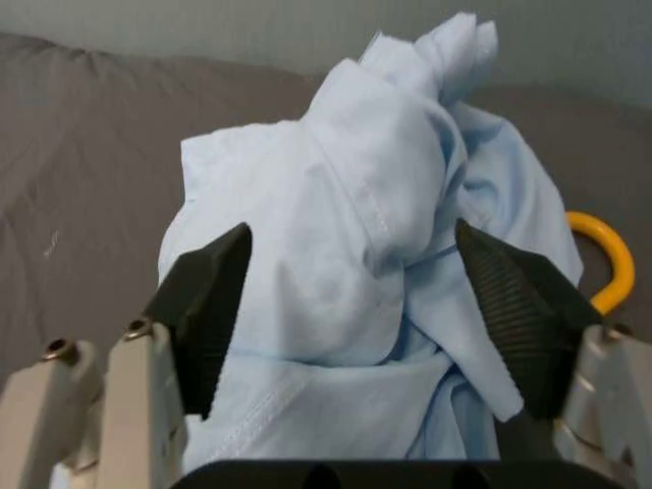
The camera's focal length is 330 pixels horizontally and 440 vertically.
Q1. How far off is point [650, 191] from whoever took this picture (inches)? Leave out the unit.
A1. 11.0

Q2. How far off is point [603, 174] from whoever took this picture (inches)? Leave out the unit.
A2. 11.6

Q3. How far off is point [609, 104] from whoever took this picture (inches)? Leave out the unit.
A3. 13.6

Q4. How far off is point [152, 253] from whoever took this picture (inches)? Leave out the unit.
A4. 12.5

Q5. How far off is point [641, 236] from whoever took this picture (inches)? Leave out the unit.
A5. 10.2

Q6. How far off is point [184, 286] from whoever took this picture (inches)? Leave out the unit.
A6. 3.9

